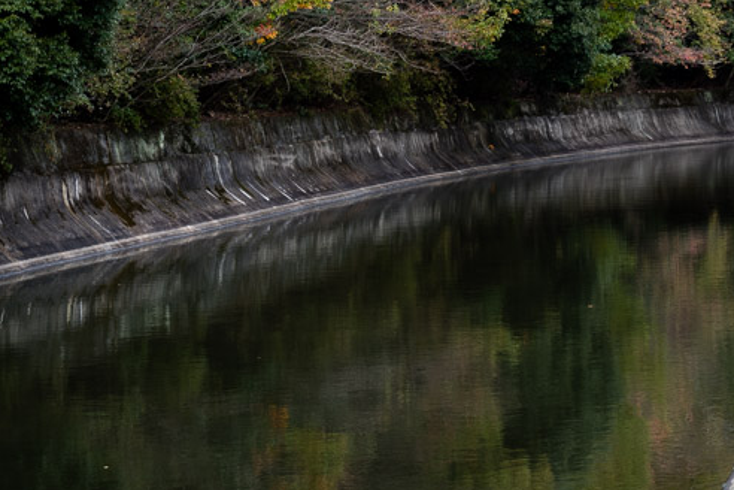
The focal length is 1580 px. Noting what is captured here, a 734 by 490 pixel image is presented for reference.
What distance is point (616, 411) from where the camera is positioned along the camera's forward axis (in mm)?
14608

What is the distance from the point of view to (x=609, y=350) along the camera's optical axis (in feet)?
58.5

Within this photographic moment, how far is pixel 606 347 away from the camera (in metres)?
18.0

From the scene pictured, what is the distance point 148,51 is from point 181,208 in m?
3.47

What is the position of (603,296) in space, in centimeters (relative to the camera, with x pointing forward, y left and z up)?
(2198, -316, -68)

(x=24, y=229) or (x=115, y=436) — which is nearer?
(x=115, y=436)

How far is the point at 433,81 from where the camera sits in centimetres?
4651

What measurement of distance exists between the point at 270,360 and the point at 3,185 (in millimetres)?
9937

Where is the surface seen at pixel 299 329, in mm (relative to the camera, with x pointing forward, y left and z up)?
(19408, 834, -1026)

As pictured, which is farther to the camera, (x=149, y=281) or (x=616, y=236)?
(x=616, y=236)

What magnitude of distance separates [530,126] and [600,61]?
3.61m

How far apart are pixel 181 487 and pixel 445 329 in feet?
24.9

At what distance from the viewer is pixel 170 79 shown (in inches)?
1233

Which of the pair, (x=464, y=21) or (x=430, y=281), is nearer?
(x=430, y=281)

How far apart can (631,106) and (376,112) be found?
1922 centimetres

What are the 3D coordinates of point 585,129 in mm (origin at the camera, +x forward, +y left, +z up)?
(55854, -7486, 4029)

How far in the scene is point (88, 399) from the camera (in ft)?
50.5

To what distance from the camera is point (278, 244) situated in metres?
29.2

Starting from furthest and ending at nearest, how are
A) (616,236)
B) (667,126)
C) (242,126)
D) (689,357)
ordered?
(667,126) > (242,126) > (616,236) > (689,357)

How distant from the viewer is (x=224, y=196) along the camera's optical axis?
1321 inches

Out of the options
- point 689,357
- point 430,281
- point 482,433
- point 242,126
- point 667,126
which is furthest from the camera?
point 667,126

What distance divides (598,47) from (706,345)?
119 ft

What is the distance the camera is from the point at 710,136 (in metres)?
63.1
